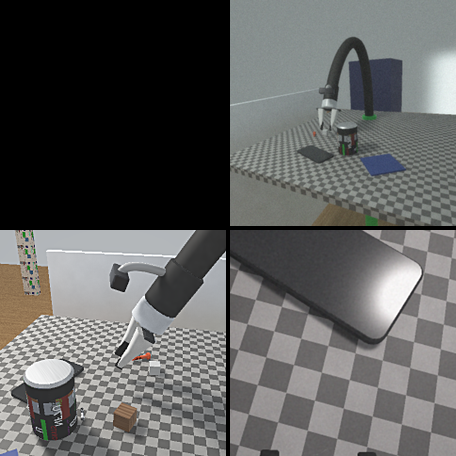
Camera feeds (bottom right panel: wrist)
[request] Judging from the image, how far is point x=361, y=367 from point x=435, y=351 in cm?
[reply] 5
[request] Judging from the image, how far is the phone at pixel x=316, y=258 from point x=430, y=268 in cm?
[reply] 8
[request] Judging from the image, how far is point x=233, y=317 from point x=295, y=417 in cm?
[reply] 8
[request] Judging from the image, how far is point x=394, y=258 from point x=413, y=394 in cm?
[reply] 9
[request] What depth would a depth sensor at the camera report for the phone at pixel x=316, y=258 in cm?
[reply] 23
